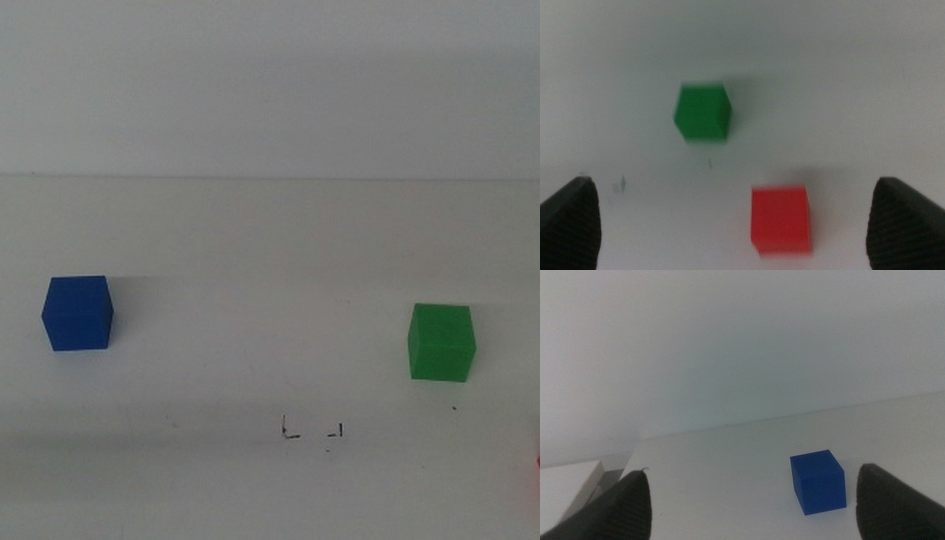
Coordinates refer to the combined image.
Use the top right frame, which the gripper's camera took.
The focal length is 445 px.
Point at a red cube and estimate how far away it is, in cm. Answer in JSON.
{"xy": [781, 220], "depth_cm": 39.6}
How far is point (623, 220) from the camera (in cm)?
49.0
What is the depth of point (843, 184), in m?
0.45
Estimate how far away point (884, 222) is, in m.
0.11
